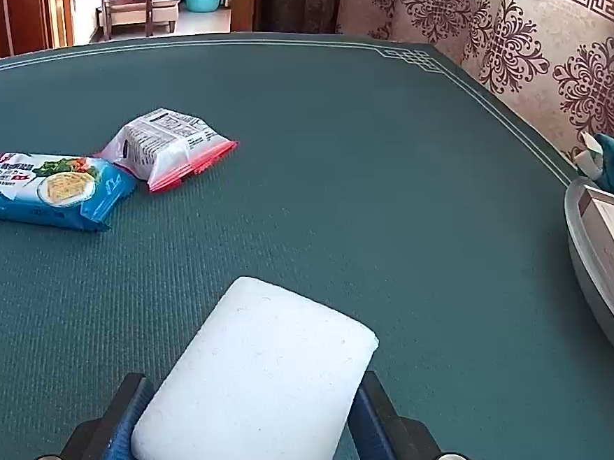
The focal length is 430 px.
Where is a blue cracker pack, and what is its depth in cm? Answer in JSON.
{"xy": [74, 192], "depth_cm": 21.4}
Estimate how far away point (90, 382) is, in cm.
16.8
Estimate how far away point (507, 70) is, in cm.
42.2
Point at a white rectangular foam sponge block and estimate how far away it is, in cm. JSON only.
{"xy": [245, 423], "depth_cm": 9.5}
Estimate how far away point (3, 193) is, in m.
0.214
